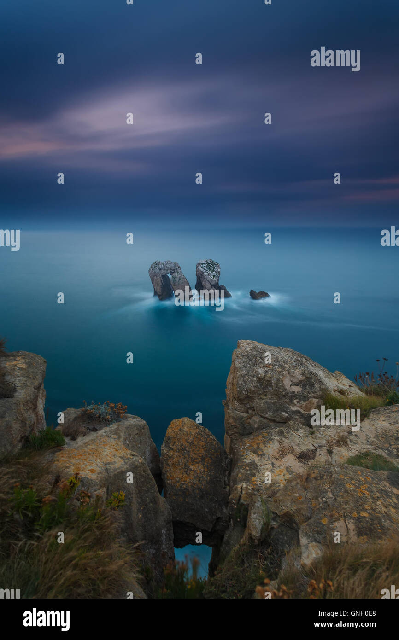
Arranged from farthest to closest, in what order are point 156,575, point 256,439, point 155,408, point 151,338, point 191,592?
point 151,338 → point 155,408 → point 256,439 → point 156,575 → point 191,592

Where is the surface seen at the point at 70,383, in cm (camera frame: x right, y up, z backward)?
(-1972, -970, -5288)

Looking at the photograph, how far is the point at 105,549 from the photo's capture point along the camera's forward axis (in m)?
5.44

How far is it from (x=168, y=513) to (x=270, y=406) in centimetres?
448

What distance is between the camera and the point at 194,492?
10.9 m

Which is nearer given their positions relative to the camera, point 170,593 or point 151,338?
point 170,593

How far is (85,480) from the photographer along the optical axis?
25.5 feet

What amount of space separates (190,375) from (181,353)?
8447mm

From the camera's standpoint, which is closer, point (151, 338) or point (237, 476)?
point (237, 476)

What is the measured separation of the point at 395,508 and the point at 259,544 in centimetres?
283

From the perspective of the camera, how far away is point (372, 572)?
15.5 feet

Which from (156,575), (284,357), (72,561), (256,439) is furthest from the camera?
(284,357)

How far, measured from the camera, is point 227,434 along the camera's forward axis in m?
13.2

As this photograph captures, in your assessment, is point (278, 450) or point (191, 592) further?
point (278, 450)

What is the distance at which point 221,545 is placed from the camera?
9102mm

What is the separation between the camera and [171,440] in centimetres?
1191

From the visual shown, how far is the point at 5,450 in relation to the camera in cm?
769

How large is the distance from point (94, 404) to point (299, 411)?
6.81m

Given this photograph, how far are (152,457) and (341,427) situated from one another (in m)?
6.37

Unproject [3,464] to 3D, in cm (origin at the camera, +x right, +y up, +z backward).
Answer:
(-391, -289, -689)

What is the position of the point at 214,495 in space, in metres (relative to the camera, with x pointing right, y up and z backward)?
(0.46, -5.60, -11.03)

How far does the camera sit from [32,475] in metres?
6.55

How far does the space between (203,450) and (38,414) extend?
5443 millimetres
